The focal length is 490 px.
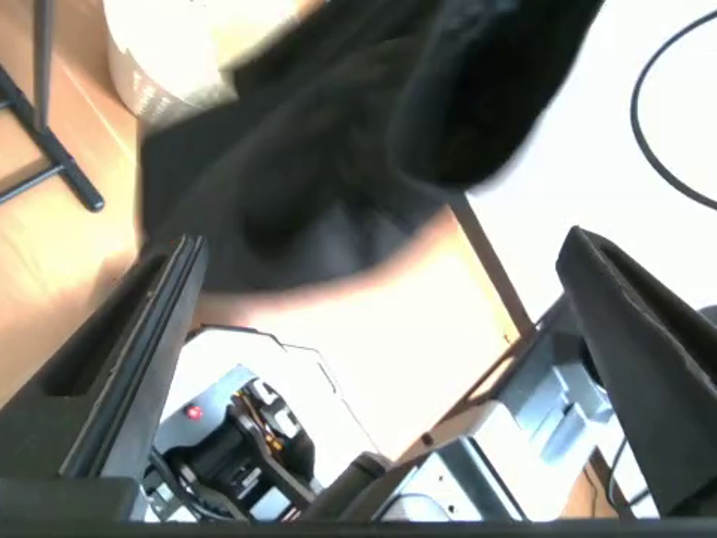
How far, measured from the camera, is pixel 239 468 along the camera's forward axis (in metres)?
1.05

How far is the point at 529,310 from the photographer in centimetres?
193.1

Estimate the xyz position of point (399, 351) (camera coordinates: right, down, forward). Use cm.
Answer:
(13.2, 27.0, 160.8)

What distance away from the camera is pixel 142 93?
39.55 inches

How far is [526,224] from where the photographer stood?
177.4 centimetres

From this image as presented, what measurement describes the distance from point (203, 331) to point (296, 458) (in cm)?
39.1

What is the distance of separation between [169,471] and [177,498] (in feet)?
0.20

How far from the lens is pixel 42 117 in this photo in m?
0.96

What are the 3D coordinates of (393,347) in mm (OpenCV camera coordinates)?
(112, 254, 1595)

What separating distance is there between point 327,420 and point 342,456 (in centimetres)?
9.6

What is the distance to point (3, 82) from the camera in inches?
39.83

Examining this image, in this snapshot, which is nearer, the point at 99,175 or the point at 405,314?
the point at 99,175

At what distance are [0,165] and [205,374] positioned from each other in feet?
2.09

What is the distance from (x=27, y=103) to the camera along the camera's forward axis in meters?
1.03

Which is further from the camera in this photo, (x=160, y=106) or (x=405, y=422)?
(x=405, y=422)

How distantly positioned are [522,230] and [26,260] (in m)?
1.54

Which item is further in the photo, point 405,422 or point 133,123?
point 405,422

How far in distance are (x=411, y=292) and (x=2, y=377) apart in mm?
1145

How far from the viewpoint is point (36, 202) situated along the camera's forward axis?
3.496 feet

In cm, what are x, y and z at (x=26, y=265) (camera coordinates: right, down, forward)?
(-73.0, -0.8, 104.9)

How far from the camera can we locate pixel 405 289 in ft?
5.40
